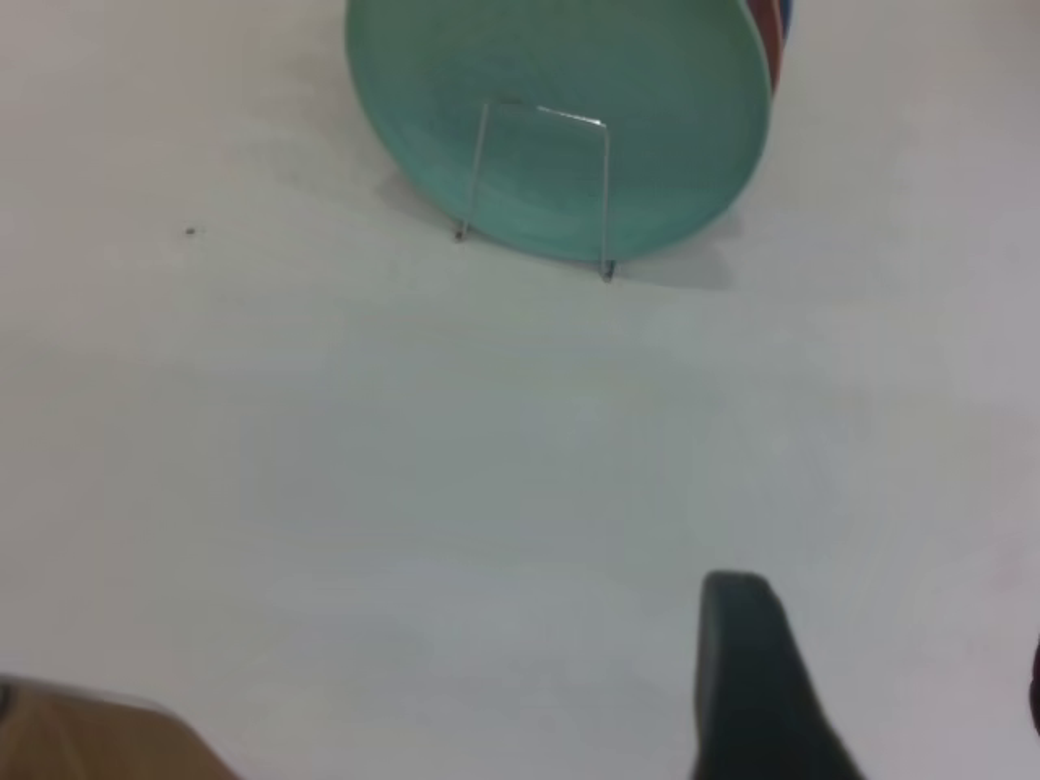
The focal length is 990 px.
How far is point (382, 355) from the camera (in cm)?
50.5
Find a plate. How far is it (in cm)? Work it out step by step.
Location: (553, 67)
Edge pixels: (381, 140), (764, 140)
Span in pixels = 764 - 381 = 383 px
Actual span: about 20.3 cm
Depth = focal length * actual span / span in pixels = 990 * 20.3 / 383 = 52.5 cm
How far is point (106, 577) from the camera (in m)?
0.440
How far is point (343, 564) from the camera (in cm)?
44.7
